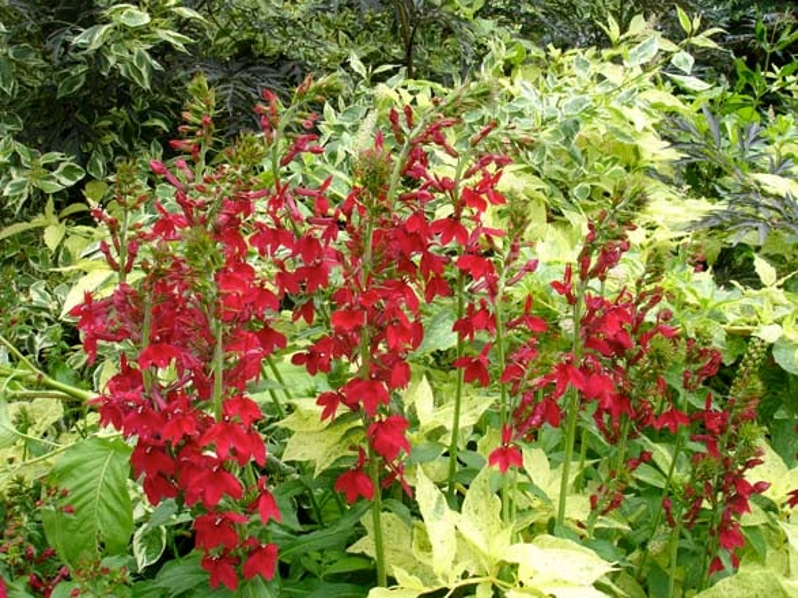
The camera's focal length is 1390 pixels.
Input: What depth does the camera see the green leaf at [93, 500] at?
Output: roughly 148 centimeters
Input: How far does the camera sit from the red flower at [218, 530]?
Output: roughly 136 centimeters
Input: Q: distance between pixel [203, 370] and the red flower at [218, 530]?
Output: roughly 16 centimeters
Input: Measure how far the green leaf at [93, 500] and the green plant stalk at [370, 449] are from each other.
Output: roughly 31 centimeters
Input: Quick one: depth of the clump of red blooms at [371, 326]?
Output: roughly 139 centimeters
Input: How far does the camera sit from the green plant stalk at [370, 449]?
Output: roughly 143 centimeters
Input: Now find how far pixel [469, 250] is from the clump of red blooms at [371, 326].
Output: roughly 16 centimeters
